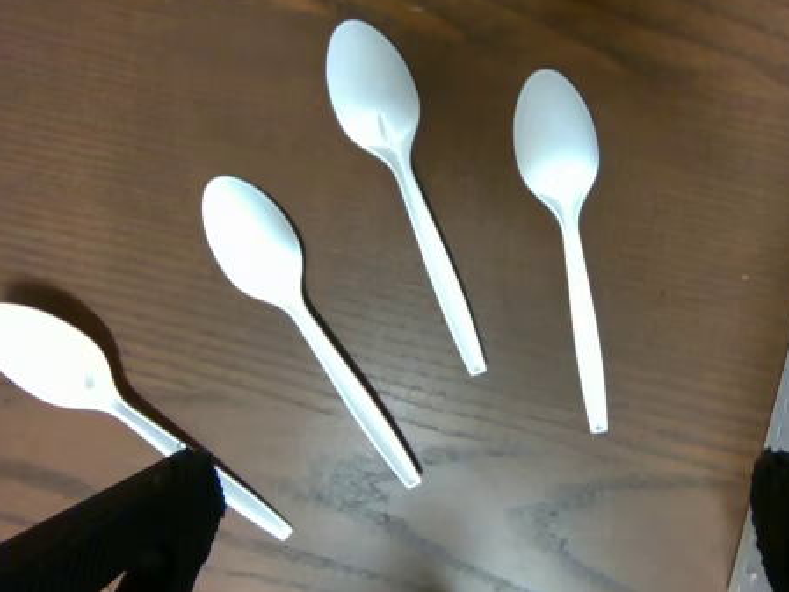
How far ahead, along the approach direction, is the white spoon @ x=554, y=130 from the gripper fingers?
Along where the gripper points, the separation between its tips and the white spoon @ x=554, y=130 is 18.6 cm.
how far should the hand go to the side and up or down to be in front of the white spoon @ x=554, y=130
For a straight-on approach to the white spoon @ x=554, y=130, shift the end effector 3.4 cm right and 2.0 cm up.
